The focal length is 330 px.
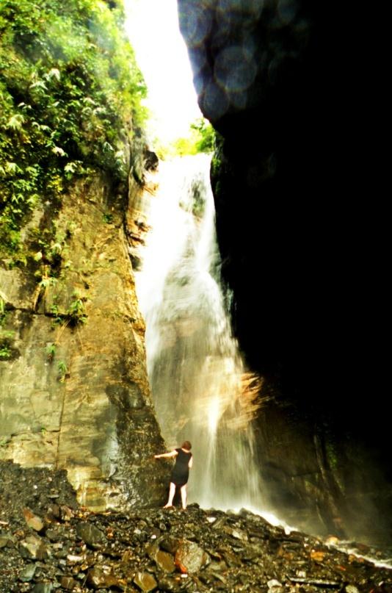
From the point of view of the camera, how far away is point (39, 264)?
6750 mm

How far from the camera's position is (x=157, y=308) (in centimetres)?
1221

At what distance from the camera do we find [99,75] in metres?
9.22

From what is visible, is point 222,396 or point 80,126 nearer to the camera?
point 80,126

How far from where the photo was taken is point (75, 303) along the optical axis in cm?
681

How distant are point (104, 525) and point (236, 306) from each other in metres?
8.36

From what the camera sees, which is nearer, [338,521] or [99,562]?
[99,562]

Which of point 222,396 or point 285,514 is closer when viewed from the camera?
point 285,514

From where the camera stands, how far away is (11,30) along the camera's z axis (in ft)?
25.9

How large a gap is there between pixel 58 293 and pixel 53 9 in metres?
8.09

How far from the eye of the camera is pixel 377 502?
754cm

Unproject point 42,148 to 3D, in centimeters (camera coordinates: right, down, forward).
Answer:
(-350, -338, 753)

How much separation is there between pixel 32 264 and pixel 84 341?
1874 mm

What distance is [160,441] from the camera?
6242 mm

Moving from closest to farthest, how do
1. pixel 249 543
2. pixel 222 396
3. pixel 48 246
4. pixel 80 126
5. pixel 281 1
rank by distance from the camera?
pixel 249 543 < pixel 281 1 < pixel 48 246 < pixel 80 126 < pixel 222 396

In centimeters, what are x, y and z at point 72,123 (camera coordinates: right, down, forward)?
(-303, -425, 806)

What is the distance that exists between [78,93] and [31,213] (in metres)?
3.70

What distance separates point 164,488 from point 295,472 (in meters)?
4.32

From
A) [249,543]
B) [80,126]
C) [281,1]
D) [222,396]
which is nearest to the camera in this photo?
[249,543]

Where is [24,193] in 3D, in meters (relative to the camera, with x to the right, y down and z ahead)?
(-3.65, -2.19, 7.01)

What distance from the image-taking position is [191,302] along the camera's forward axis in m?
12.4

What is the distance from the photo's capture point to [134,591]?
3.50 meters

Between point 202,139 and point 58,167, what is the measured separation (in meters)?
14.2
